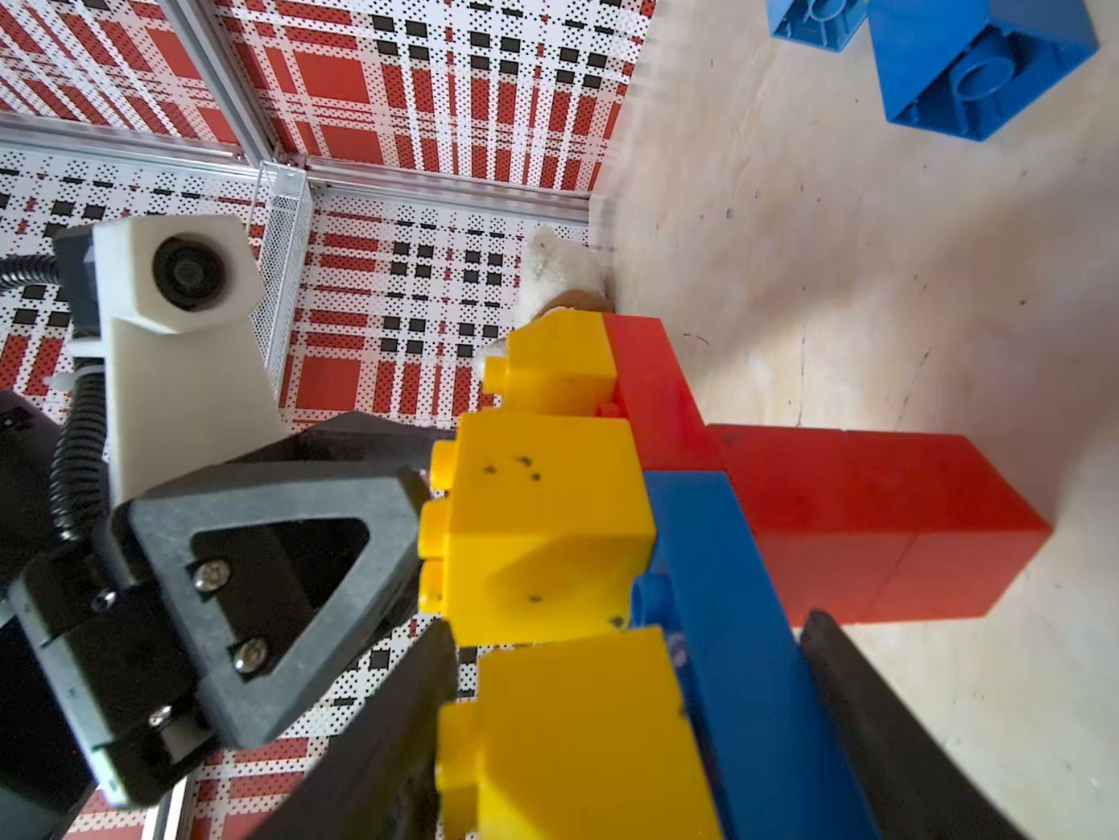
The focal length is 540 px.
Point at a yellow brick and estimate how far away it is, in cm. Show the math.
Position in the image: (571, 748)
Endpoints: (436, 772), (692, 733)
Size in the image = √((692 - 436)² + (772 - 733)²) = 259 px
Real size ≈ 3.5 cm
Distance = focal length · real size / size in the image = 540 · 3.5 / 259 = 7.3 cm
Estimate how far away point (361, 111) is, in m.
0.71
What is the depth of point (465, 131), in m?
0.75
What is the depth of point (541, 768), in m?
0.07
